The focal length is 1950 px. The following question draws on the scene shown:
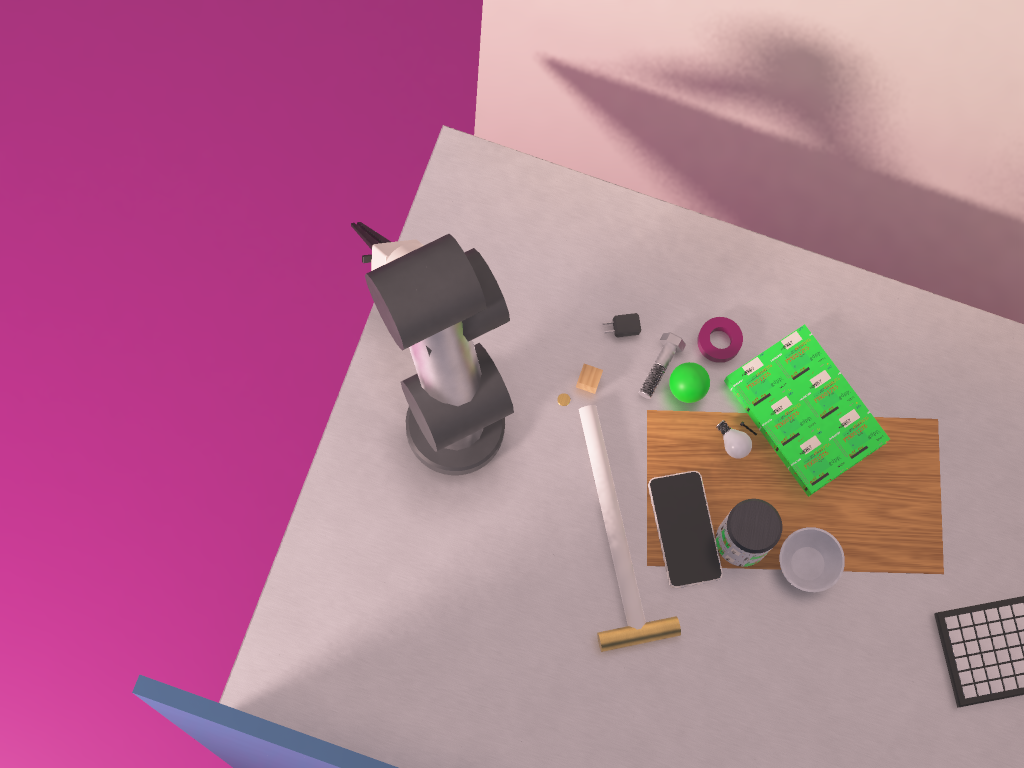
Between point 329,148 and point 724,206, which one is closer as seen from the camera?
point 724,206

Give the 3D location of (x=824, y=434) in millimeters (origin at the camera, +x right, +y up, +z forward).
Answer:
(433, -70, 2705)

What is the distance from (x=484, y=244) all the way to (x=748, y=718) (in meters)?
0.757

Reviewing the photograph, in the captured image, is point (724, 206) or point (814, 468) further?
point (724, 206)

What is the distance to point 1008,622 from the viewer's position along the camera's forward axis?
2.657 m

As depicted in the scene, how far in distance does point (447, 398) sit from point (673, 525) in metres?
0.401

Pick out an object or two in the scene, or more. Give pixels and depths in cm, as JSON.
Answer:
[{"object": "phone", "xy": [685, 529], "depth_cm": 267.8}, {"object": "book", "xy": [806, 410], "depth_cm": 271.3}]

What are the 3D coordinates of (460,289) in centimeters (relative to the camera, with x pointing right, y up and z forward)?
(-6.2, 11.3, 233.3)

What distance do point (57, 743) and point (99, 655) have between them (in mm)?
158

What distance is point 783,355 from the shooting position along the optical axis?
2733 mm

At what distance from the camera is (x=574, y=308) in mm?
2764

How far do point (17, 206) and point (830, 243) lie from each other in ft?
4.688

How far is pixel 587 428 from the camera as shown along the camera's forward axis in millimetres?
2695

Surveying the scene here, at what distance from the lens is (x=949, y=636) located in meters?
2.650

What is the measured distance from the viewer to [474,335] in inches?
95.57

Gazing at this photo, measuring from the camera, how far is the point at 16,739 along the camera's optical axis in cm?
322.8

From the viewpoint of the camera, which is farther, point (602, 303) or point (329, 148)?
point (329, 148)

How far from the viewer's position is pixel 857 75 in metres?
2.698
